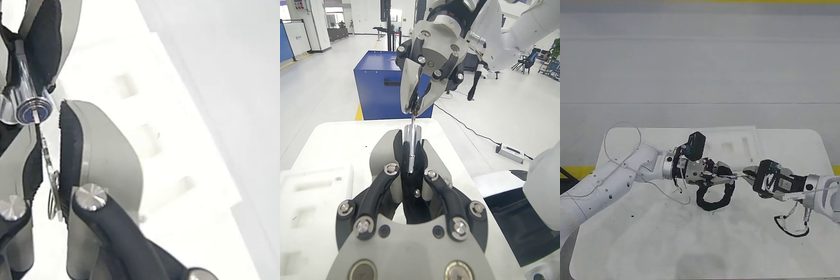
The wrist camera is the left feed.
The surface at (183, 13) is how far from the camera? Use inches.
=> Roughly 57.9in.
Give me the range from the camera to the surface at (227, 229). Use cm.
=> Roughly 55.3cm.
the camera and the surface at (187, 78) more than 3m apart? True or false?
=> False.
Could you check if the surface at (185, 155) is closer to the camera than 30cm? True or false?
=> False.
